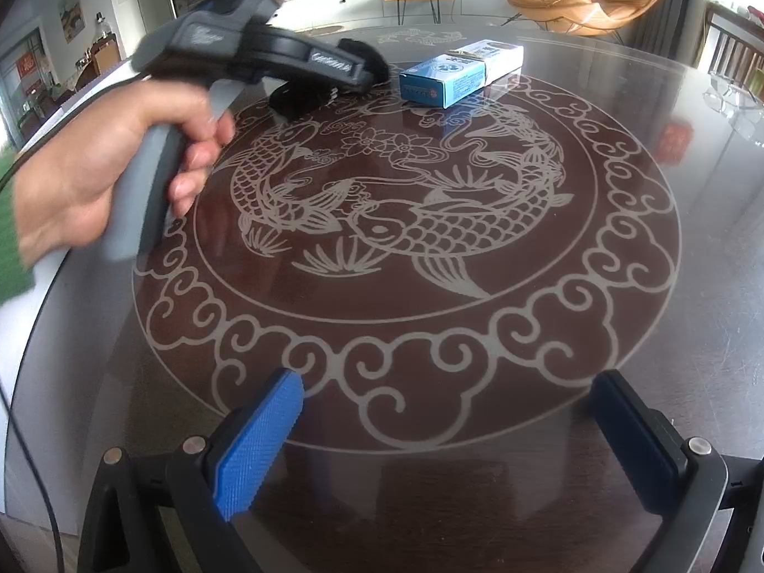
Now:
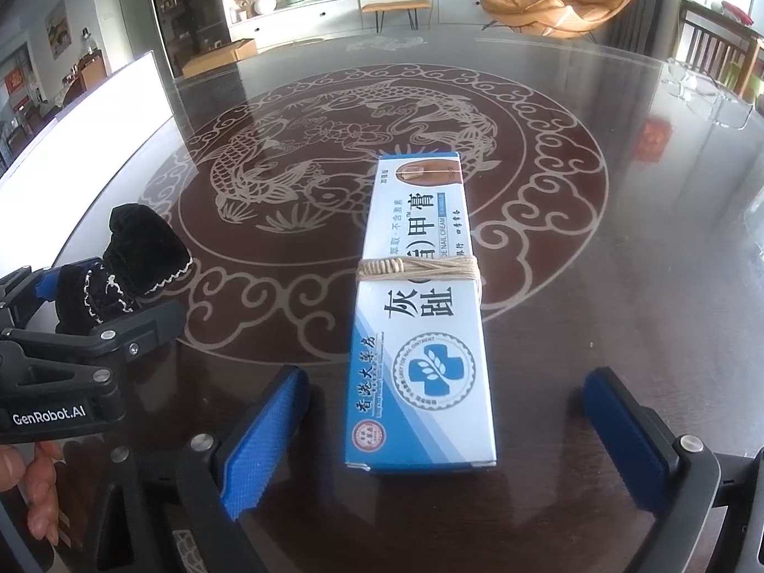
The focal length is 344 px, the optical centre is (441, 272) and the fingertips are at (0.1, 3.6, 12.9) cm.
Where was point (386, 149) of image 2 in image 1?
[443, 170]
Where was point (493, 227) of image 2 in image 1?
[576, 283]
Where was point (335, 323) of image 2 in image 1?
[405, 403]
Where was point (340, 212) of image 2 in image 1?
[396, 253]
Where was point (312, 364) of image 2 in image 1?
[381, 453]
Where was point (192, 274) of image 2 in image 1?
[215, 320]
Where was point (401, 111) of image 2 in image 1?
[452, 121]
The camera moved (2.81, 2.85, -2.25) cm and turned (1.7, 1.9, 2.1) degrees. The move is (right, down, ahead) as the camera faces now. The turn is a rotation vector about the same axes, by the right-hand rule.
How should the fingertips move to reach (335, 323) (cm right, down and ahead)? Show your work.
In image 1: (405, 403)
Lens distortion: small
Without the rotation = (405, 403) rotated by (-1.7, -1.9, -2.1) degrees = (398, 417)
Shift in y = 417 - 323 = 94 px
Pixels from centre = 417 - 272 = 145 px
Depth = (focal length · move down - pixels from centre · move ahead) / shift = (344 · 2.85 - 145 · (-2.25)) / 94 = (980.4 - (-326.25)) / 94 = 1306.65 / 94 = 13.9 cm
Right of the camera ≈ -4.5 cm
Down from the camera ≈ 2.1 cm
From the fingertips = (right, down, depth) - fingertips = (-4.5, 2.1, 13.9) - (0.1, 3.6, 12.9) = (-4.6, -1.5, 1.0) cm
Would the fingertips close on that exact spot? maybe
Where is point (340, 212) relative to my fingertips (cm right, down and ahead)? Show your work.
In image 1: (396, 253)
Lens distortion: small
Without the rotation = (396, 253) rotated by (-1.7, -1.9, -2.1) degrees = (384, 265)
Shift in y = 265 - 212 = 53 px
Pixels from centre = 265 - 272 = -7 px
Depth = (focal length · move down - pixels from centre · move ahead) / shift = (344 · 2.85 - (-7) · (-2.25)) / 53 = (980.4 - 15.75) / 53 = 964.65 / 53 = 18.2 cm
Right of the camera ≈ -5.6 cm
Down from the camera ≈ -3.4 cm
From the fingertips = (right, down, depth) - fingertips = (-5.6, -3.4, 18.2) - (0.1, 3.6, 12.9) = (-5.7, -7.0, 5.3) cm
Would the fingertips close on that exact spot? no
